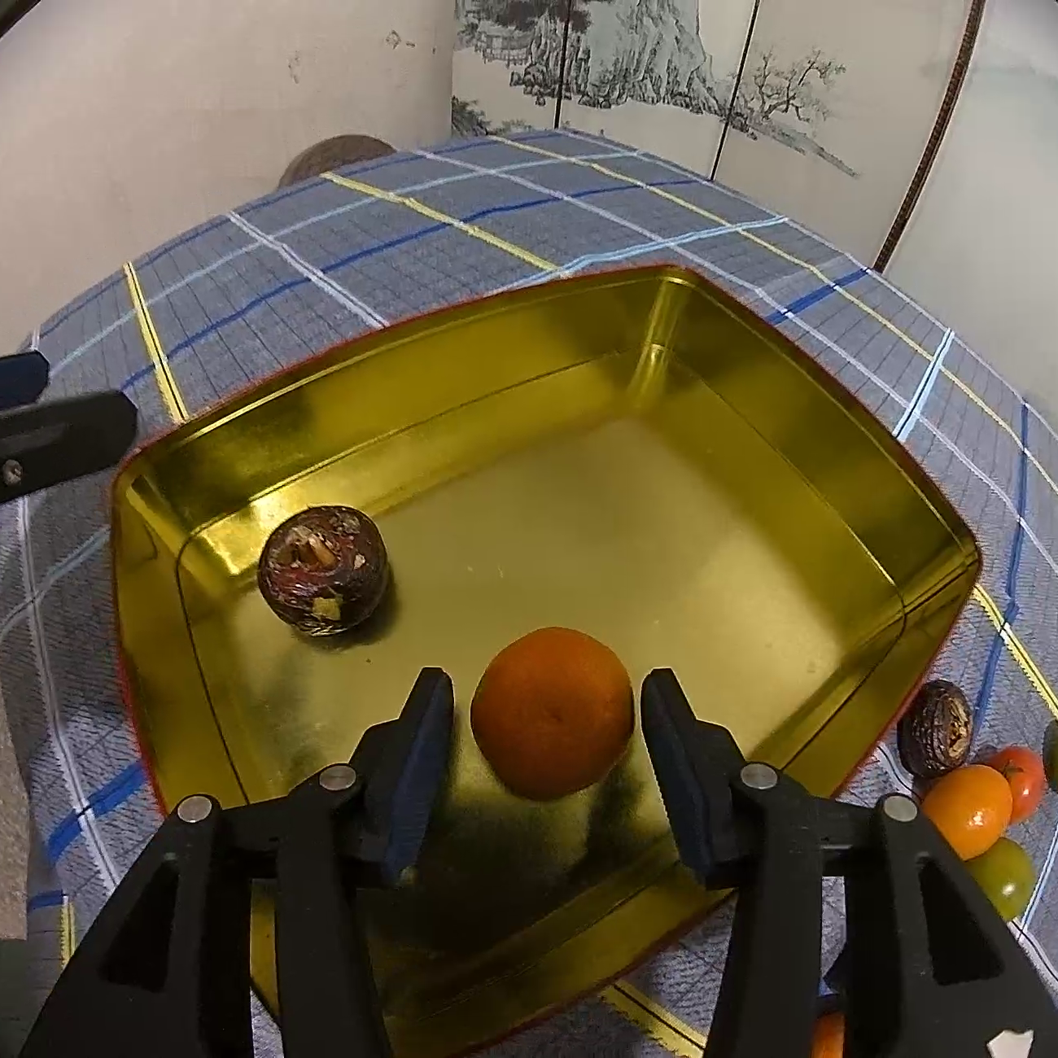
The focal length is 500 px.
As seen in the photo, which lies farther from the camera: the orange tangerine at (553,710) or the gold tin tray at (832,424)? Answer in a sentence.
In this photo, of the orange tangerine at (553,710) and the gold tin tray at (832,424), the more distant one is the gold tin tray.

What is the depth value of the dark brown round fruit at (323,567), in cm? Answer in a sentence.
The dark brown round fruit at (323,567) is at a depth of 12.9 centimeters.

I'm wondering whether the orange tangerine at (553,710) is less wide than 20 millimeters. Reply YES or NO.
NO

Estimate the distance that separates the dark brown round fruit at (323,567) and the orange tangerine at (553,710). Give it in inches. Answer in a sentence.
In the real scene, the dark brown round fruit at (323,567) and the orange tangerine at (553,710) are separated by 2.9 inches, point to point.

